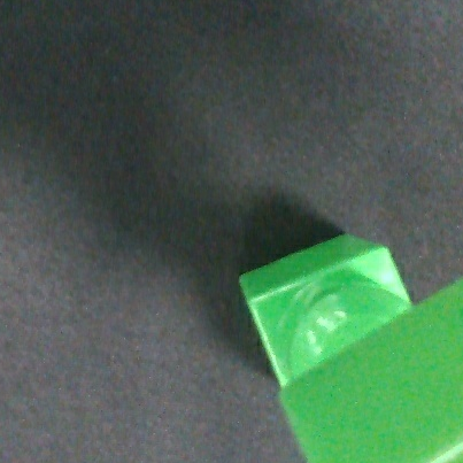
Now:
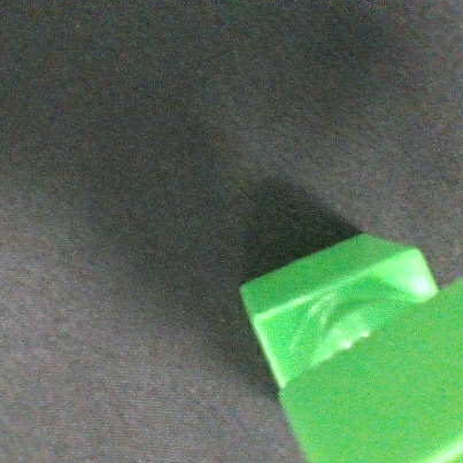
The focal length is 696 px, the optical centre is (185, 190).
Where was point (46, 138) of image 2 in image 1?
[76, 145]
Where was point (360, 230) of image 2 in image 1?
[343, 231]
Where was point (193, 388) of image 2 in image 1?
[196, 362]
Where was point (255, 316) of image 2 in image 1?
[251, 300]
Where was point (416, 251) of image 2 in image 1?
[386, 248]
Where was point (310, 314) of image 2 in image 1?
[296, 298]
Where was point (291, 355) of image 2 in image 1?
[279, 332]
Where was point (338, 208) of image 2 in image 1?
[325, 212]
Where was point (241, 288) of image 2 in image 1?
[240, 278]
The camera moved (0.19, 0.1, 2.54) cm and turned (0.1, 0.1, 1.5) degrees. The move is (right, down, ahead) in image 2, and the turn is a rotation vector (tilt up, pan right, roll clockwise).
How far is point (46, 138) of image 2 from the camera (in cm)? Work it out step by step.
Match in image 1: (76, 145)
Lens distortion: small
Without the rotation = (76, 145) rotated by (-0.1, -0.1, -1.5) degrees = (74, 149)
Parallax in x = 74 - 46 = 28 px
Pixels from centre = 74 - 185 = -111 px
Depth = (focal length · move right - pixels from centre · move ahead) / parallax = (696 · 0.19 - (-111) · 2.54) / 28 = (132.24 - (-281.94)) / 28 = 414.18 / 28 = 14.8 cm
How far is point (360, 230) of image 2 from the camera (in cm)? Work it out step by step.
Match in image 1: (343, 231)
Lens distortion: small
Without the rotation = (343, 231) rotated by (-0.1, -0.1, -1.5) degrees = (343, 228)
Parallax in x = 343 - 360 = -17 px
Pixels from centre = 343 - 185 = 158 px
Depth = (focal length · move right - pixels from centre · move ahead) / parallax = (696 · 0.19 - 158 · 2.54) / (-17) = (132.24 - 401.32) / (-17) = -269.08 / (-17) = 15.8 cm
